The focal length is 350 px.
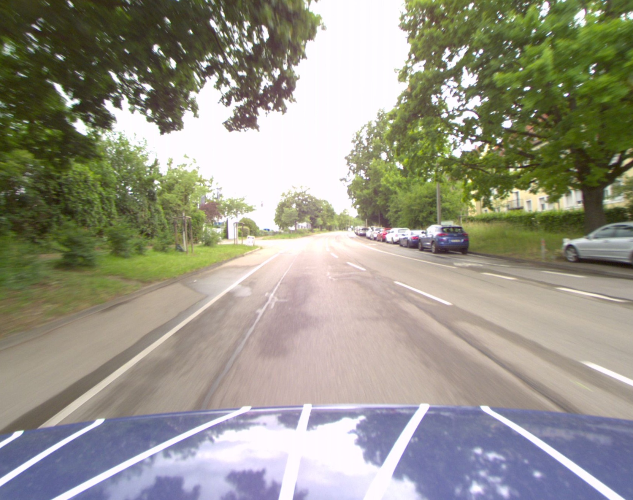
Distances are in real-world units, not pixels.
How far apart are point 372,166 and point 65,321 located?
154 ft

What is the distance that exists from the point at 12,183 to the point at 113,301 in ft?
29.6

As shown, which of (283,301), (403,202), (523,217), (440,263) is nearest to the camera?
(283,301)

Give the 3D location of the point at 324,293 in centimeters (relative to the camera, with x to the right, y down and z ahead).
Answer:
(19, 113, 912)

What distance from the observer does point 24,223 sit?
13.0 m

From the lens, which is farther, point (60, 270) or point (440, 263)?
point (440, 263)

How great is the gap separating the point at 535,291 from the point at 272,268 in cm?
958

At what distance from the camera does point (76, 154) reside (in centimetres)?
989

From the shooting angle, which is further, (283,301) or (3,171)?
(3,171)

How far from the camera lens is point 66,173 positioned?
1066 cm

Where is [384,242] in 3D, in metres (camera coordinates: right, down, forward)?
(7.10, -0.90, 36.20)

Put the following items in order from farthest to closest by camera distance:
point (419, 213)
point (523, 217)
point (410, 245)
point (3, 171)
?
point (419, 213) → point (523, 217) → point (410, 245) → point (3, 171)

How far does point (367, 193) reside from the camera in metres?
51.2

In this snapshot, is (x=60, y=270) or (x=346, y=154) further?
(x=346, y=154)

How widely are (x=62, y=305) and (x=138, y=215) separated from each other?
628 inches

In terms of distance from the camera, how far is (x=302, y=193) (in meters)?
74.1

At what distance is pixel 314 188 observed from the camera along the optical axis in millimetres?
76671

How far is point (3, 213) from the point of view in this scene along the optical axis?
1281cm

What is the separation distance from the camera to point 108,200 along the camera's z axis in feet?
58.3

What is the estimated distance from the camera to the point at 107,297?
780cm

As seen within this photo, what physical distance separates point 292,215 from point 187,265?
60867 mm

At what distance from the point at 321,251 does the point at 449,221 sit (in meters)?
17.1

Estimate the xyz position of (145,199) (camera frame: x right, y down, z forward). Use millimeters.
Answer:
(-11265, -3311, 22336)
